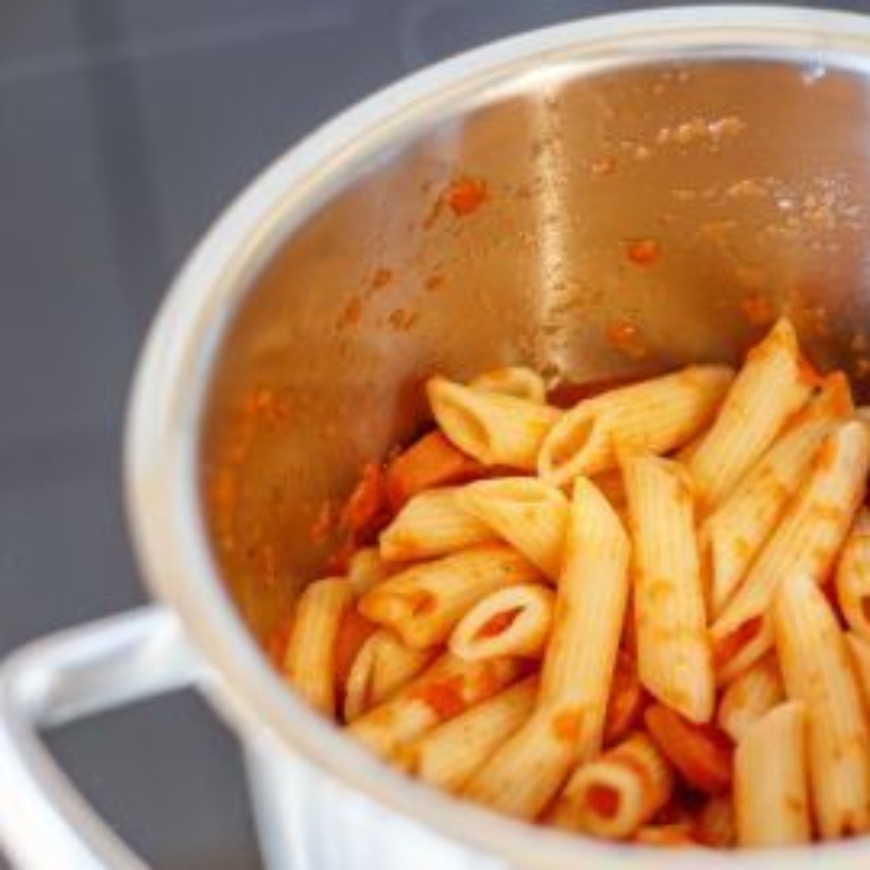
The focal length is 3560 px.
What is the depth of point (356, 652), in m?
0.692
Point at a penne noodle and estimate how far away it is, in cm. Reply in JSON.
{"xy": [568, 665], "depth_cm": 66.8}
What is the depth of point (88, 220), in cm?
81.7
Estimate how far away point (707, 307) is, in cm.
74.5
